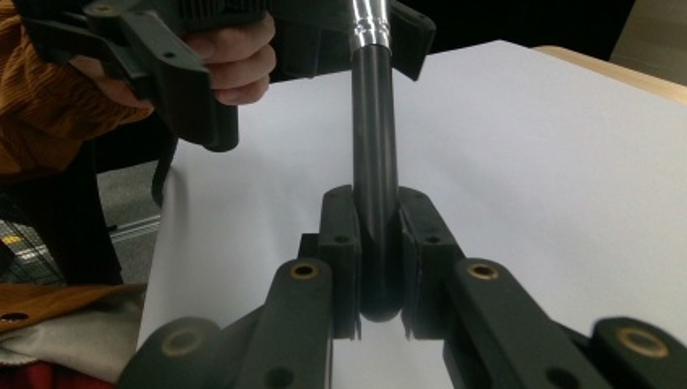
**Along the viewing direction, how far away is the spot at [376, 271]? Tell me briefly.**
I'd say 3.3 in.

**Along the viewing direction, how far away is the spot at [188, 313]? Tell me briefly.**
I'd say 8.3 in.

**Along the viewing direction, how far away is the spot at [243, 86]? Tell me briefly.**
I'd say 7.4 in.

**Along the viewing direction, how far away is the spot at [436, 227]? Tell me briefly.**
I'd say 3.1 in.

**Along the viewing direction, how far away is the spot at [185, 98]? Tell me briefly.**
I'd say 3.5 in.

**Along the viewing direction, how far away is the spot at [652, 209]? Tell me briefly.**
I'd say 9.4 in.

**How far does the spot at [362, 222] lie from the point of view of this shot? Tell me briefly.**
Close to 3.6 in.

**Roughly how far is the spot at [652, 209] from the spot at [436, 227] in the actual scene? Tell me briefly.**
Close to 9.8 in.

